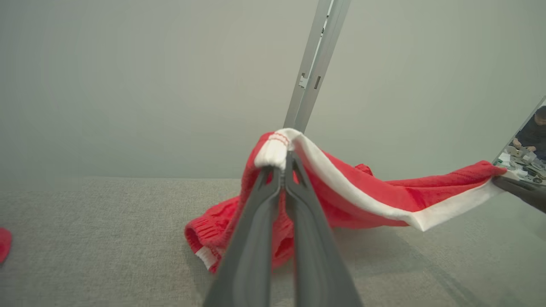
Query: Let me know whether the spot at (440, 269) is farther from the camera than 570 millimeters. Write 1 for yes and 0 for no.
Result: 0
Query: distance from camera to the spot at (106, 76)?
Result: about 432 millimeters
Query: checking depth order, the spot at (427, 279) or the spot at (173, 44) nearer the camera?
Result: the spot at (427, 279)
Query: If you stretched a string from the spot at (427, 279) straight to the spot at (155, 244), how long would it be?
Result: about 320 millimeters
